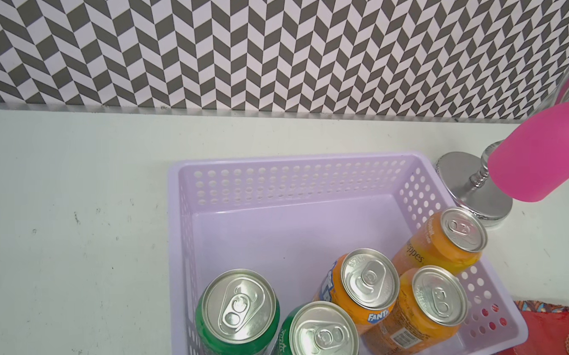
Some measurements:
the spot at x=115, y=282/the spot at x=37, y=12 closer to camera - the spot at x=115, y=282
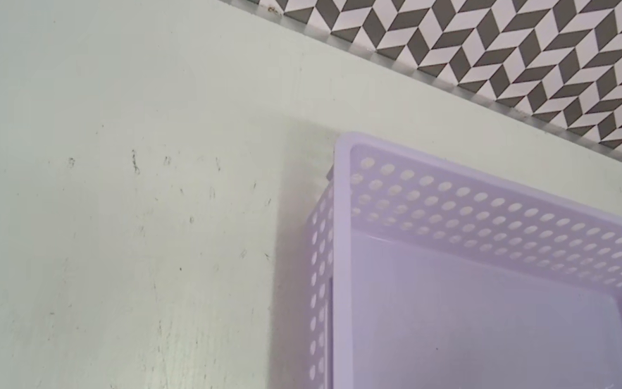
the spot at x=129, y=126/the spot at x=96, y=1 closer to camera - the spot at x=129, y=126
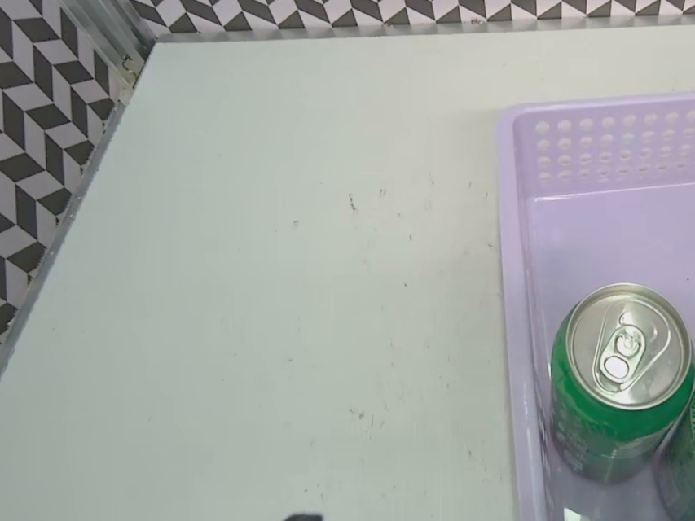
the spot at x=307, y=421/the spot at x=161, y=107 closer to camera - the spot at x=307, y=421
